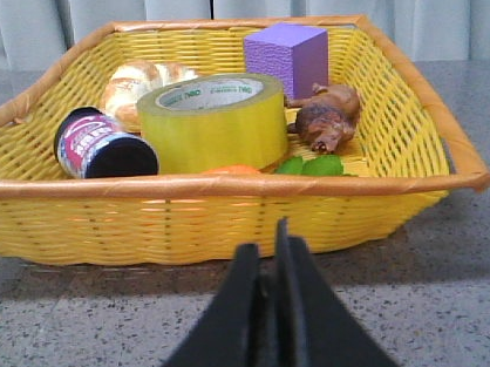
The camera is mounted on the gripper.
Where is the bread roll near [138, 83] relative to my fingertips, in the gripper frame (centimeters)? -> left 11.2, then down 6.9, then forward 38.1
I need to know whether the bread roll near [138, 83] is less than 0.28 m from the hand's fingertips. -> no
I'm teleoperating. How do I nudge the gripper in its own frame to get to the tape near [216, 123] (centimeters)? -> left 3.5, then down 6.2, then forward 26.3
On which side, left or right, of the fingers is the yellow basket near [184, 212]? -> left
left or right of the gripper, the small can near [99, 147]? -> left
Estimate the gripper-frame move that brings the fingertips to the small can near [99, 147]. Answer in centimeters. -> left 10.2, then down 6.3, then forward 22.3
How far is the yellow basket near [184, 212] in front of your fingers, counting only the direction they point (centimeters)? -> 14.4
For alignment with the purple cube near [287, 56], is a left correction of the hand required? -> no
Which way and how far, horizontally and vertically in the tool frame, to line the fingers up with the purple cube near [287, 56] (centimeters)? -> right 1.8, then down 5.3
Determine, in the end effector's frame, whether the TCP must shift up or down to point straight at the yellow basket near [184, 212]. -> down
